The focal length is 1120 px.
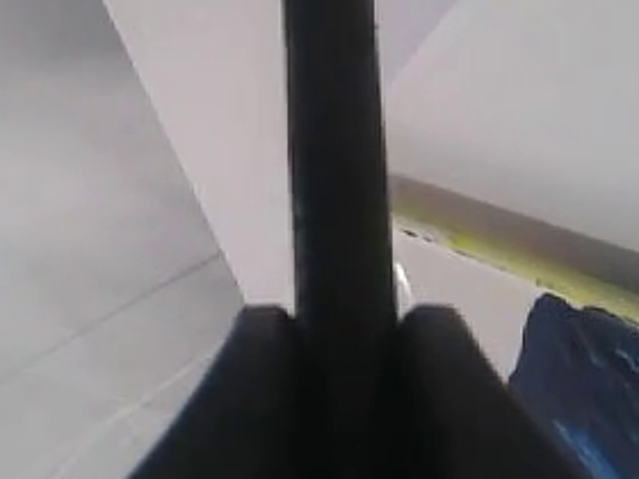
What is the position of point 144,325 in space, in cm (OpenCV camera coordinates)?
(-10.4, 5.0, 68.8)

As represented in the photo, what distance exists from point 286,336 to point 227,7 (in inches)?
13.39

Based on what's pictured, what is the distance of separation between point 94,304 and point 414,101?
0.390m

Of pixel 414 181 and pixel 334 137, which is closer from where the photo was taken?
pixel 334 137

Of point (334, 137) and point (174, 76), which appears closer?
point (334, 137)

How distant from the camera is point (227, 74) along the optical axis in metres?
0.474

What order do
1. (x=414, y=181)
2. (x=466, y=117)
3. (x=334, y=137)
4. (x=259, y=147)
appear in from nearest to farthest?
1. (x=334, y=137)
2. (x=466, y=117)
3. (x=414, y=181)
4. (x=259, y=147)

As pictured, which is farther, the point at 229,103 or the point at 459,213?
the point at 229,103

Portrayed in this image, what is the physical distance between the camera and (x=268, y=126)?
461 millimetres

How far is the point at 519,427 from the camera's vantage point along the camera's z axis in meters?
0.093

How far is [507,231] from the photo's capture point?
0.312 metres

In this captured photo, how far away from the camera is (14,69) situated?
2.012 feet

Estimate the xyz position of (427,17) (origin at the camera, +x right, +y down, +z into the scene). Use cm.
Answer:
(2.9, -5.9, 29.2)

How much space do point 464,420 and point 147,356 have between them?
61.1cm

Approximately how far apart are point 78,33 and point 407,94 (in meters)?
0.342

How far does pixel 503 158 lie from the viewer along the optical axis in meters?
0.296

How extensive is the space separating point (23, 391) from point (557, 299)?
43.8 centimetres

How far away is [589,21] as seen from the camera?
0.232 meters

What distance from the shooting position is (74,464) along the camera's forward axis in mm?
683

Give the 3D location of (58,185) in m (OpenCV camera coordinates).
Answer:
(-0.149, -0.031, 0.647)

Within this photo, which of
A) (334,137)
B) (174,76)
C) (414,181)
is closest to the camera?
(334,137)

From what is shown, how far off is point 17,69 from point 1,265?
11.4cm

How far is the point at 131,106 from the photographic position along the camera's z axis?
648 mm
